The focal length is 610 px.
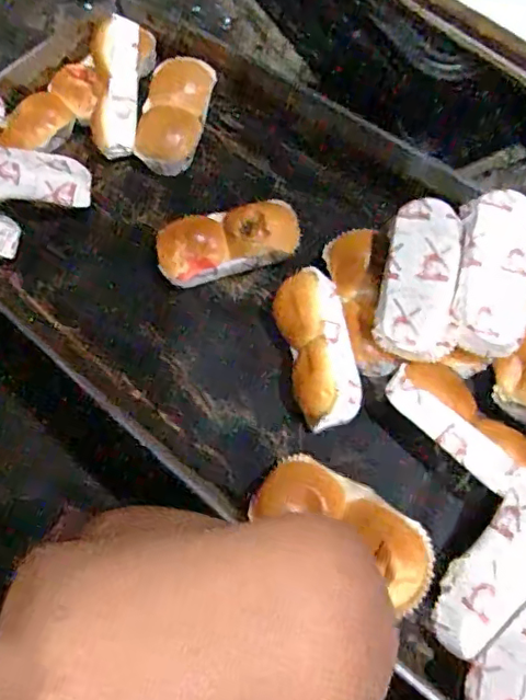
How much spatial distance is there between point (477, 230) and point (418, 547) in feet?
0.89

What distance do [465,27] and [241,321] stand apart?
350 mm

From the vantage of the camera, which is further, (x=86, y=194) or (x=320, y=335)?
(x=86, y=194)

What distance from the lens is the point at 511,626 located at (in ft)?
1.43

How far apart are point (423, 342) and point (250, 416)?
6.70 inches

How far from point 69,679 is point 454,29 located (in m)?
0.62

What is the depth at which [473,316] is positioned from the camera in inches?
20.23

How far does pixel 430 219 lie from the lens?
21.35 inches

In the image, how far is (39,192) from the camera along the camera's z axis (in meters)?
0.64

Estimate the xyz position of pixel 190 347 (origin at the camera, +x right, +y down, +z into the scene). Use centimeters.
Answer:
(-7.5, -0.3, 62.2)

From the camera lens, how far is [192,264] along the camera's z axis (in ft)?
2.03

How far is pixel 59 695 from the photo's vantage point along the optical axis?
269mm

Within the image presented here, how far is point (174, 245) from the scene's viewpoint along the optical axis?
616 mm

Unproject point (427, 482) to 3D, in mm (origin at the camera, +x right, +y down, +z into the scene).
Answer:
(144, 116, 543)

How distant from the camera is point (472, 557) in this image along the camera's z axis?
1.526 feet

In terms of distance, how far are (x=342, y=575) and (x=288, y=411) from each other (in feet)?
0.96

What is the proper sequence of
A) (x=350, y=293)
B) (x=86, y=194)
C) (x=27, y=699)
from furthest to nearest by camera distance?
(x=86, y=194) > (x=350, y=293) > (x=27, y=699)

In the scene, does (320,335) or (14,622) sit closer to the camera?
(14,622)

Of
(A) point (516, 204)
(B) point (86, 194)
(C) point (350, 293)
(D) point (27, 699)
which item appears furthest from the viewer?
(B) point (86, 194)

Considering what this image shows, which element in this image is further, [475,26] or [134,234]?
[134,234]

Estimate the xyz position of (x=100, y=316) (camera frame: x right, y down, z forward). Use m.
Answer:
(-0.171, -0.036, 0.635)

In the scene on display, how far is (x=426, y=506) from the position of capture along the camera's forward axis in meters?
0.54

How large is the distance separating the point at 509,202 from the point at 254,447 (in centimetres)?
30.9
